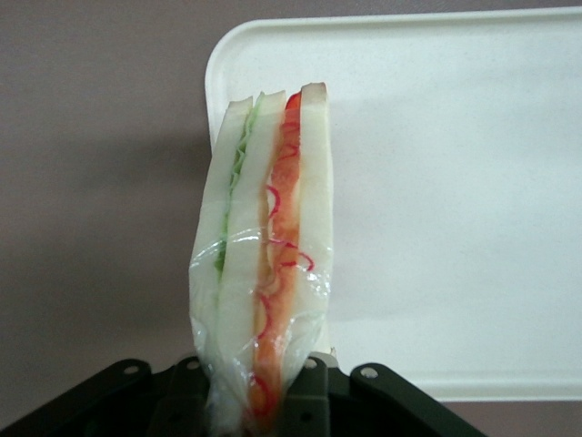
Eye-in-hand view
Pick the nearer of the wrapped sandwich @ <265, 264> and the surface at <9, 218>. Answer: In this photo, of the wrapped sandwich @ <265, 264> and the surface at <9, 218>, the one closer to the camera is the wrapped sandwich @ <265, 264>.
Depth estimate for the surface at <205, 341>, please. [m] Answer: The distance from the camera to the surface at <205, 341> is 0.109 m.
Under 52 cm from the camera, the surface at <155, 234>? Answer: Yes.
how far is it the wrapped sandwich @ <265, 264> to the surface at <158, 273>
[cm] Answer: A straight line from the wrapped sandwich @ <265, 264> to the surface at <158, 273> would be 16.7 cm long.
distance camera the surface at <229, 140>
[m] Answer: Looking through the camera, the surface at <229, 140> is about 0.150 m away.
